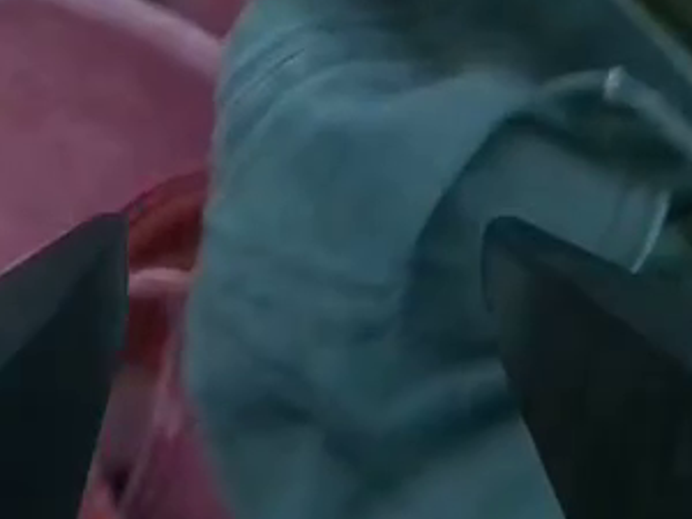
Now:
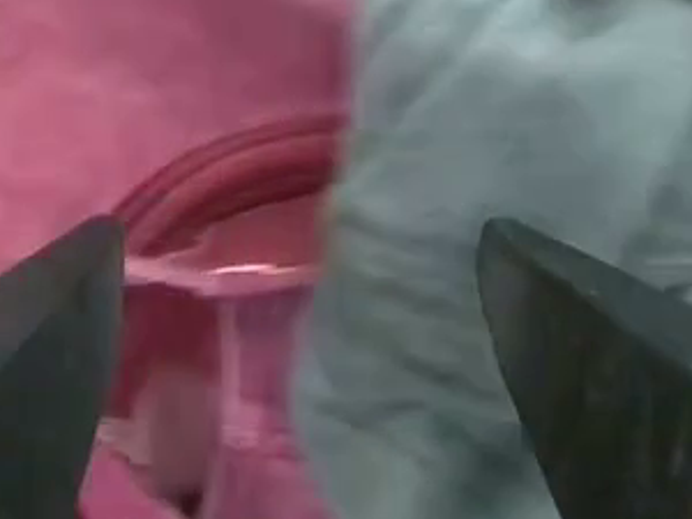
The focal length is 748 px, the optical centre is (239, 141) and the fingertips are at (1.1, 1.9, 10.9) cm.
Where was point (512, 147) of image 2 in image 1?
[308, 182]
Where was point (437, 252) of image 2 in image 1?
[267, 262]
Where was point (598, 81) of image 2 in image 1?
[371, 131]
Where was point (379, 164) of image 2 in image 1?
[223, 192]
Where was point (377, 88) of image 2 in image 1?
[221, 135]
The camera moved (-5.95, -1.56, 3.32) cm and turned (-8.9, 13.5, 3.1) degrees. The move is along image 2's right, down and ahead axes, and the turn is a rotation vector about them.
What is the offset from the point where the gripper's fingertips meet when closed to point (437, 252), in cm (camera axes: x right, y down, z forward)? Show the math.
Match in image 1: (267, 262)
Lens distortion: small
Corrected for the turn = (267, 262) rotated by (8.9, -13.5, -3.1) degrees = (93, 149)
Shift in x = 93 − 437 = -344 px
Pixels from centre = 93 − 239 = -146 px
Depth = (focal length × move right − pixels from centre × move ahead) / shift = (748 × (-5.95) − (-146) × 3.32) / (-344) = (-4450.6 − (-484.72)) / (-344) = -3965.88 / (-344) = 11.5 cm
Right of the camera = (x − centre x) × depth / focal length = (437 − 239) × 11.5 / 748 = 3.0 cm
Down from the camera = (y − centre y) × depth / focal length = (252 − 141) × 11.5 / 748 = 1.7 cm
Offset = (right, down, depth) − fingertips = (3.0, 1.7, 11.5) − (1.1, 1.9, 10.9) = (1.9, -0.2, 0.6) cm
Between the fingers? maybe
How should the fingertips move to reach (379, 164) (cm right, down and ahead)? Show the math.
Match in image 1: (223, 192)
Lens distortion: small
Corrected for the turn = (223, 192) rotated by (8.9, -13.5, -3.1) degrees = (42, 81)
Shift in x = 42 − 379 = -337 px
Pixels from centre = 42 − 239 = -197 px
Depth = (focal length × move right − pixels from centre × move ahead) / shift = (748 × (-5.95) − (-197) × 3.32) / (-337) = (-4450.6 − (-654.04)) / (-337) = -3796.56 / (-337) = 11.3 cm
Right of the camera = (x − centre x) × depth / focal length = (379 − 239) × 11.3 / 748 = 2.1 cm
Down from the camera = (y − centre y) × depth / focal length = (164 − 141) × 11.3 / 748 = 0.3 cm
Offset = (right, down, depth) − fingertips = (2.1, 0.3, 11.3) − (1.1, 1.9, 10.9) = (1.0, -1.6, 0.4) cm
Between the fingers? maybe
